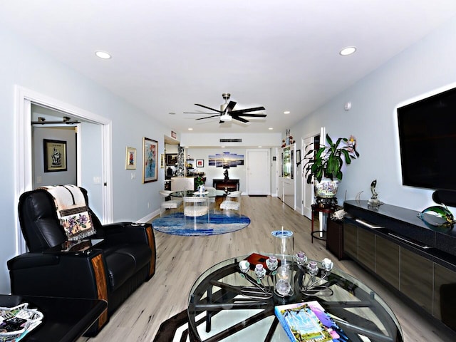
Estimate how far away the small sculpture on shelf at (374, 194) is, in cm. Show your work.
Endpoints: (372, 181), (379, 206)
Physical span ~ 32.8 cm
Span in pixels = sqrt((379 - 372)**2 + (206 - 181)**2) = 26 px
Focal length ~ 220 px
Distance from the camera = focal length * physical span / span in pixels = 220 * 32.8 / 26 = 277.5 cm
